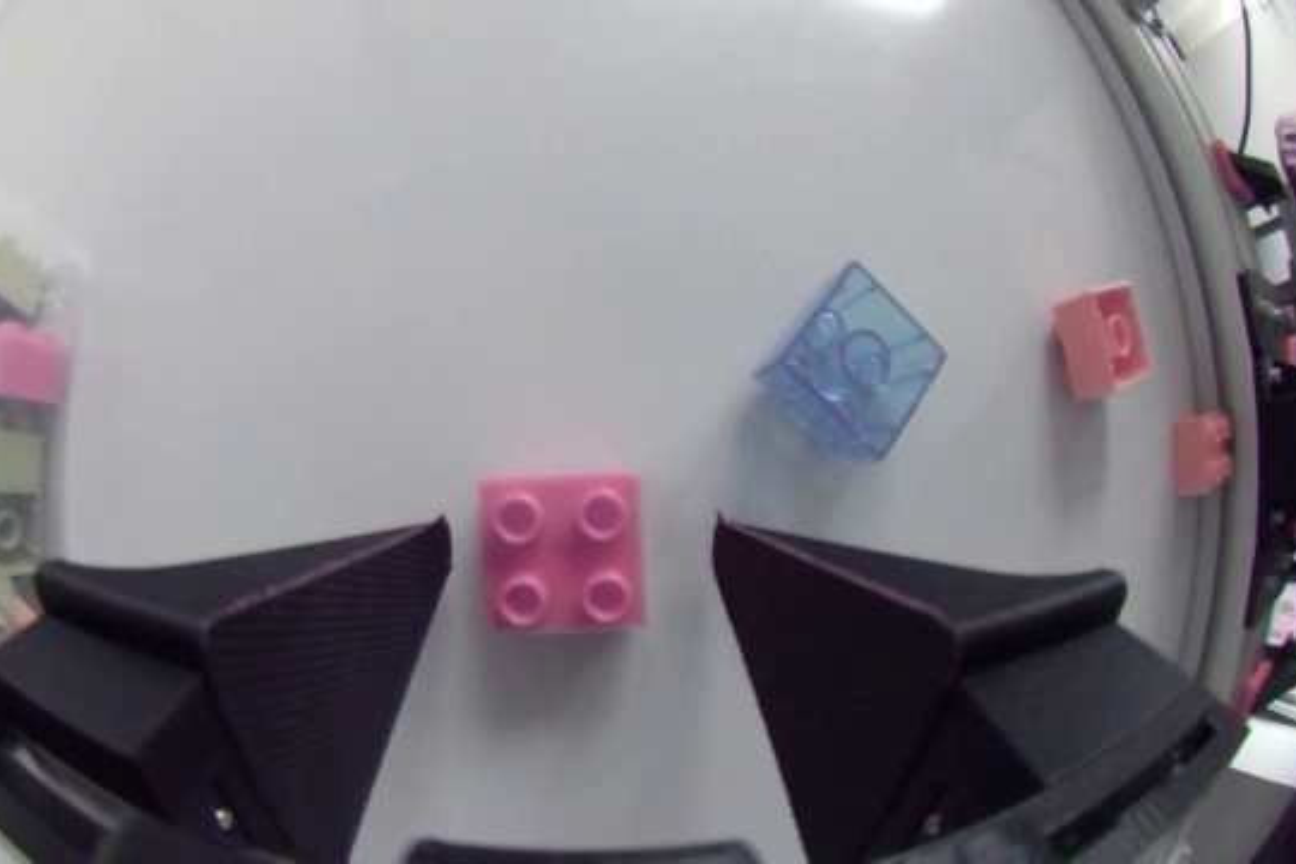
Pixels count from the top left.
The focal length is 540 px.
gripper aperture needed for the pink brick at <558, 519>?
3.0 centimeters
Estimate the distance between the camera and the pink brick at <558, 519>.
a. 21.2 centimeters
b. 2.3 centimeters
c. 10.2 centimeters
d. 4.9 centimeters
c
